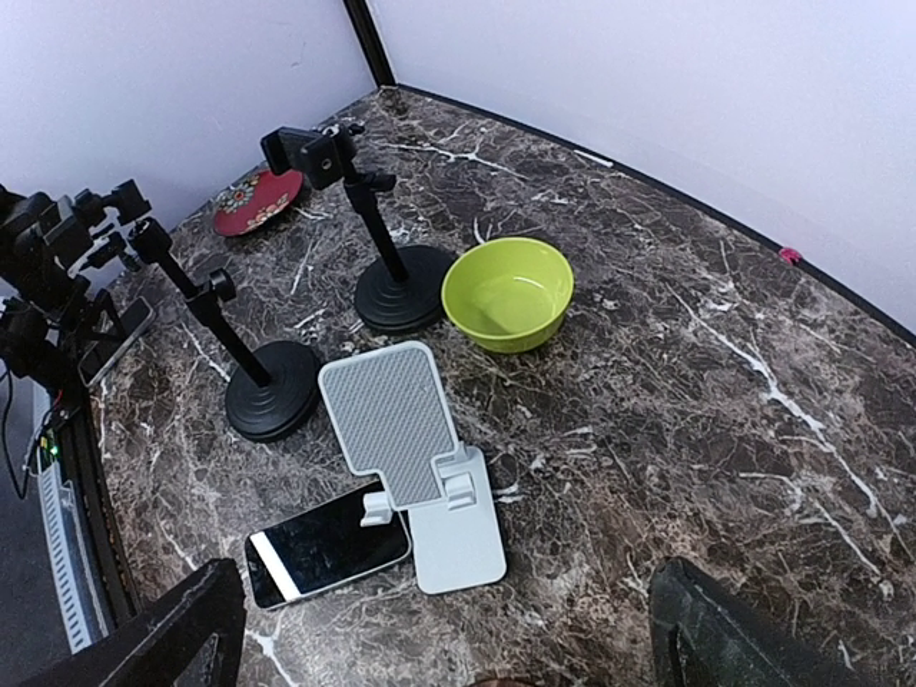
### On a centred gripper, which side is a bumper pad against the phone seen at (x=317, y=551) least needed, right or left?
right

### When the phone is dragged toward the photo's centre, which side of it trails, left or right?
left

